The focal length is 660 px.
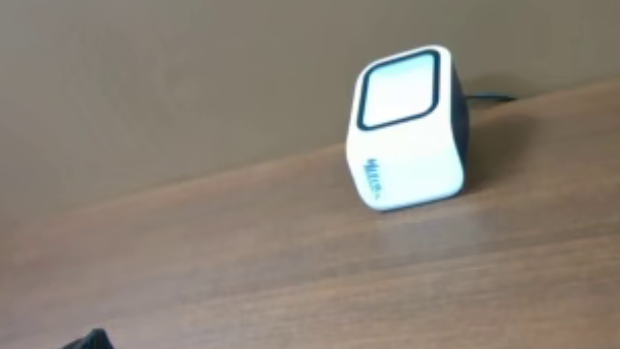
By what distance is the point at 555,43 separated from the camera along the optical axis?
56.8 centimetres

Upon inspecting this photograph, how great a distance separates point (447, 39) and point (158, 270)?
0.33 m

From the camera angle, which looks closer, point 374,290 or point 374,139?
point 374,290

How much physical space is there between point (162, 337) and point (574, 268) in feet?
1.01

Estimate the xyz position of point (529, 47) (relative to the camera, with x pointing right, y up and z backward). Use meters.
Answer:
(0.201, 0.116, -0.579)

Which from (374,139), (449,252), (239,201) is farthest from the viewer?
(239,201)

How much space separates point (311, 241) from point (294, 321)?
0.319 feet

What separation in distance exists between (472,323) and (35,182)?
66.6 centimetres

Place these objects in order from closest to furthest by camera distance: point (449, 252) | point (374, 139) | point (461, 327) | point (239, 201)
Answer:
point (461, 327) → point (449, 252) → point (374, 139) → point (239, 201)

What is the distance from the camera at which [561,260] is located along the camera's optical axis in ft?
1.28

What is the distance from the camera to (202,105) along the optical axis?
739 mm

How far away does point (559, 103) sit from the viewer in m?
0.56

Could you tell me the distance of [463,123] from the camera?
531mm

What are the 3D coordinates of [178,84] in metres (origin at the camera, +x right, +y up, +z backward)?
(-0.135, 0.096, -0.735)

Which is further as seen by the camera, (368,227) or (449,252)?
(368,227)

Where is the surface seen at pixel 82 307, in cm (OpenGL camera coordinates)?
(-19.3, -11.4, -63.2)

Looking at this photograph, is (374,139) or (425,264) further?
(374,139)

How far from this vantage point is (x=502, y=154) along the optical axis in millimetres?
535

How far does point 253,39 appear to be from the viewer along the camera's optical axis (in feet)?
2.21

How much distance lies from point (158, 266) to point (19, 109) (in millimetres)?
315

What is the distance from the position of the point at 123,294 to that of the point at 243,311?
15.8 centimetres

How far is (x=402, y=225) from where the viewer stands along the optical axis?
0.51 meters

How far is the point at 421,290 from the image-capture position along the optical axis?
43.0 centimetres
